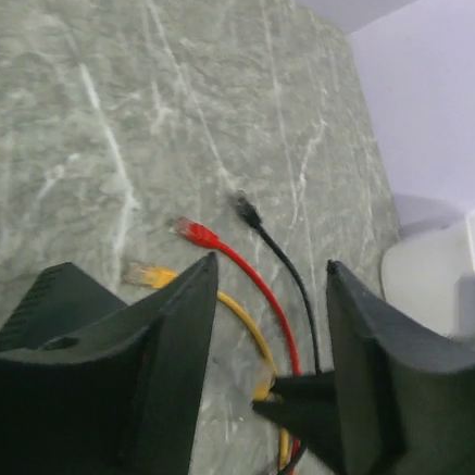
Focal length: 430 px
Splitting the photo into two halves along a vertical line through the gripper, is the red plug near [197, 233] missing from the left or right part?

right

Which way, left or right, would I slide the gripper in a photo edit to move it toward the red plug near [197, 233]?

left

